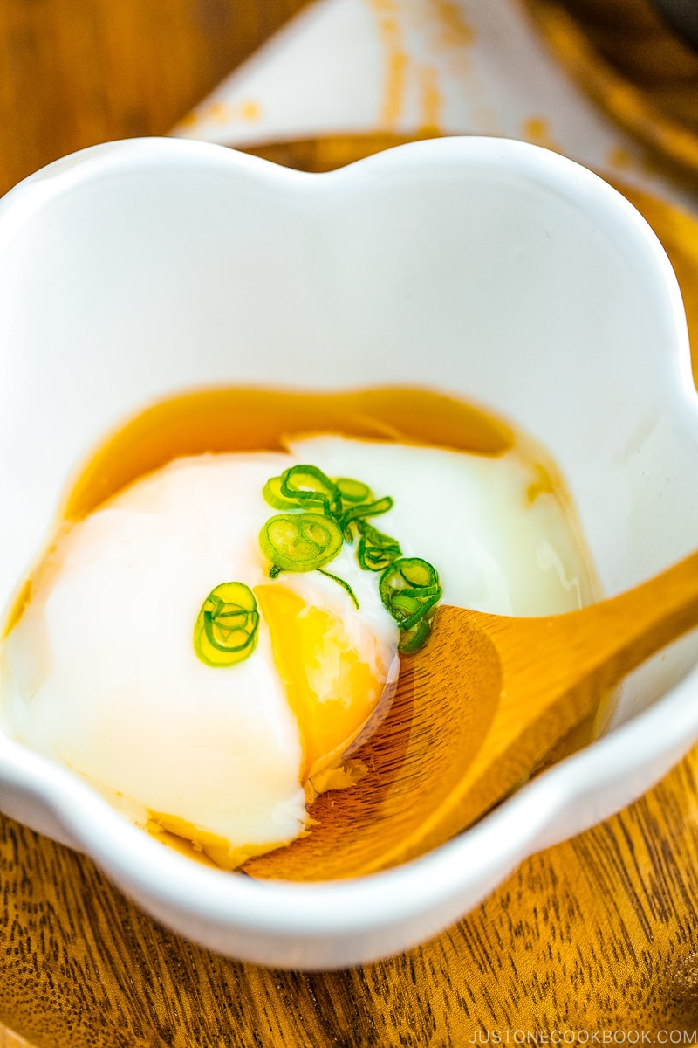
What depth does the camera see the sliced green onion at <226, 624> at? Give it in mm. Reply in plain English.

I'd say 191 millimeters.

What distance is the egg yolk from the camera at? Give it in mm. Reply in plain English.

Estimated at 194 millimeters.

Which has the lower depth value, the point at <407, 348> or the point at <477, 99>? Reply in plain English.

the point at <407, 348>

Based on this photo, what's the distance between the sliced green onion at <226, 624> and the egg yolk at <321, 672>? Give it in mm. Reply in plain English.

They're about 15 millimeters apart.

